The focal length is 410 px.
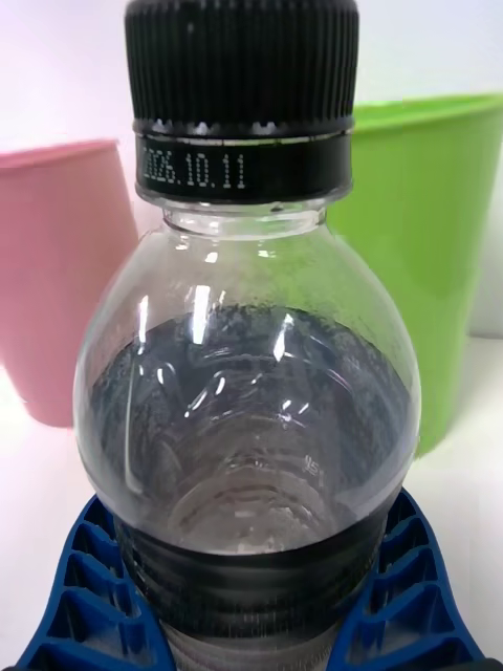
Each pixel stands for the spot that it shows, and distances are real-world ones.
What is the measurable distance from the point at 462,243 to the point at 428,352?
6.8 centimetres

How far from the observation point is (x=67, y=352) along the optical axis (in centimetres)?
33.9

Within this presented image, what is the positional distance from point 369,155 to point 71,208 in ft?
0.697

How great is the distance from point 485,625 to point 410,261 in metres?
0.187

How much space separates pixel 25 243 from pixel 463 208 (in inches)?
11.04

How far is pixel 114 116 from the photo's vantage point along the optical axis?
44.9 cm

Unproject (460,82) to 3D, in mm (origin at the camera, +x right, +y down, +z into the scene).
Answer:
(169, -203, 322)

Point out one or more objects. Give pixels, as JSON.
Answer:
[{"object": "bottle", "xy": [252, 397]}]

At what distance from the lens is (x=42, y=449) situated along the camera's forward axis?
1.191 ft

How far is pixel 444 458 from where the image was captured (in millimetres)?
297

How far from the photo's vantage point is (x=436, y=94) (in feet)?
1.088

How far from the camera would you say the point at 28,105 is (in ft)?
1.574

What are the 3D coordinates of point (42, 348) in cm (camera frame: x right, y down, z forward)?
(-16.7, 0.8, 33.5)

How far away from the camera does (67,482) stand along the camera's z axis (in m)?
0.325

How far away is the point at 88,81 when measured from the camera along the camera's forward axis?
439 mm

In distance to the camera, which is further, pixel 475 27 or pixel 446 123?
pixel 475 27

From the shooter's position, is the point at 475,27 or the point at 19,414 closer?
the point at 475,27

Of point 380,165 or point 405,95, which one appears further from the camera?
point 405,95
